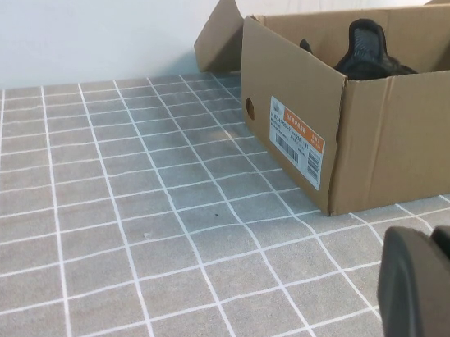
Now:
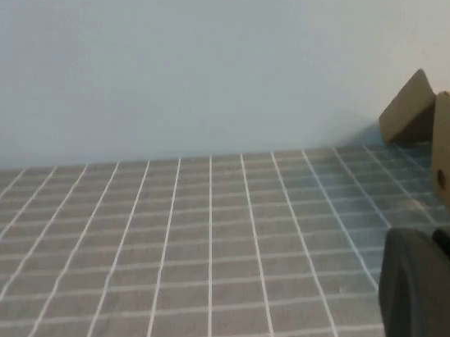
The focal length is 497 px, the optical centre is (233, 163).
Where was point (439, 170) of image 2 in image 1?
[248, 99]
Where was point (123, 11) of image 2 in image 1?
out of view
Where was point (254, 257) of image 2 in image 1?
[49, 209]
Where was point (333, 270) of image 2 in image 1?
[140, 214]
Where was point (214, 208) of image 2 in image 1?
[4, 154]
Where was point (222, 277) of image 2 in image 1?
[7, 239]
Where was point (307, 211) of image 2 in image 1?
[116, 149]
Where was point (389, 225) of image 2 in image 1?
[200, 160]
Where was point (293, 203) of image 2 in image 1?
[100, 142]
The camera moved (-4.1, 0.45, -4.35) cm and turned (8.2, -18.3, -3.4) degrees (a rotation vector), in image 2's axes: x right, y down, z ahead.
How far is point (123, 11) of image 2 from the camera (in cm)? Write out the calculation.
In image 1: out of view, so can't triangulate
Depth by eye: about 68.7 cm
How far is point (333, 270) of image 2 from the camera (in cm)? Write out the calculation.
In image 1: (140, 214)
Lens distortion: small
Without the rotation = (140, 214) rotated by (-8.2, 18.3, 3.4) degrees = (295, 286)
Disparity in x = 295 - 333 = -38 px
Pixels from centre = 295 - 233 = 62 px
Depth = (focal length * move right - pixels from centre * move ahead) / disparity = (497 * (-4.1) - 62 * (-4.35)) / (-38) = (-2037.7 - (-269.7)) / (-38) = -1768 / (-38) = 46.5 cm
